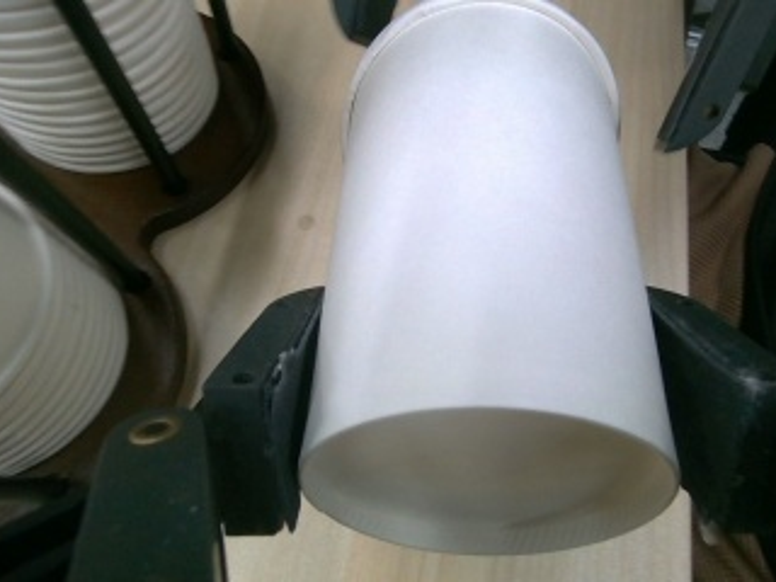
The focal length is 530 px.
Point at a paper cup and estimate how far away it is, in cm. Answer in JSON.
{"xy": [486, 280], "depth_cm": 6.6}
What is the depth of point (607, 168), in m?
0.085
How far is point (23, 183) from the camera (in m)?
0.116
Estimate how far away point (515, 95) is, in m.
0.083
